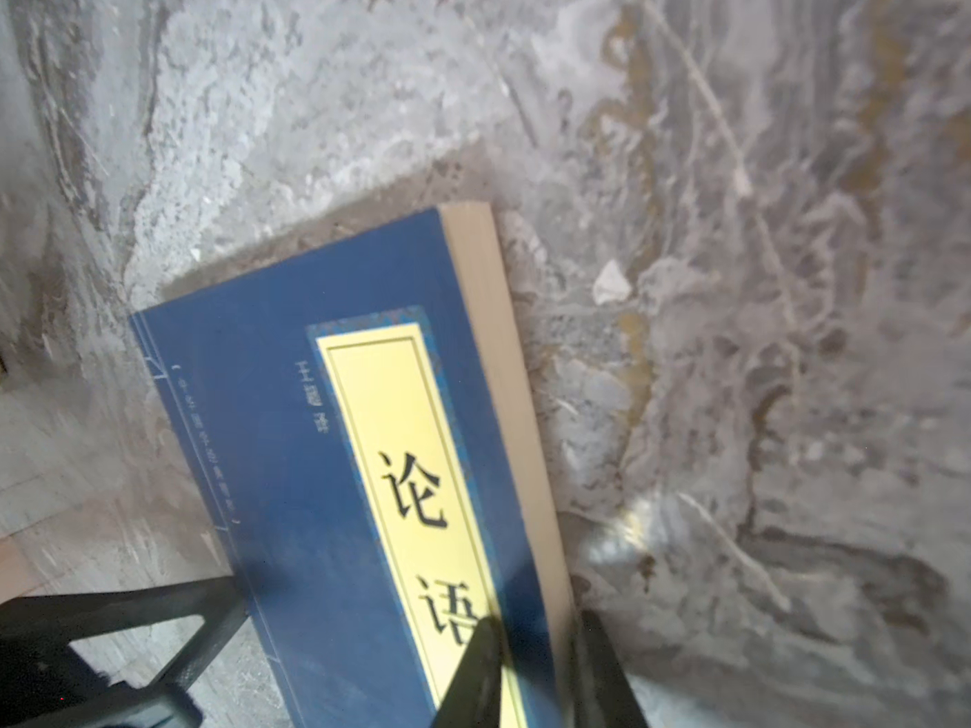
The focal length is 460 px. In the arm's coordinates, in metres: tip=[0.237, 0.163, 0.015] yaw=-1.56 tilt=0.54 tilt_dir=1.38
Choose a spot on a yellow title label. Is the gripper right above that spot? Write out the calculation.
Yellow title label: at (377, 362)
Where the gripper would land: (547, 643)
Offset right in the picture: about -0.031 m
Offset up in the picture: about 0.053 m
Picture right, in the arm's axes = (cos(yaw), sin(yaw)) = (cos(-1.56), sin(-1.56)) = (0.011, -1.000)
Picture up, in the arm's axes = (-sin(yaw), cos(yaw)) = (1.000, 0.011)
Move = offset right * picture right + offset up * picture up = -0.031 * (0.011, -1.000) + 0.053 * (1.000, 0.011) = (0.053, 0.032) m
Goal = tip + move = (0.237, 0.163) + (0.053, 0.032) = (0.290, 0.195) m
Distance to move = sqrt(0.053^2 + 0.032^2) = 0.062 m
Lined up (within 0.02 m)? 0.062 >= 0.02, so no
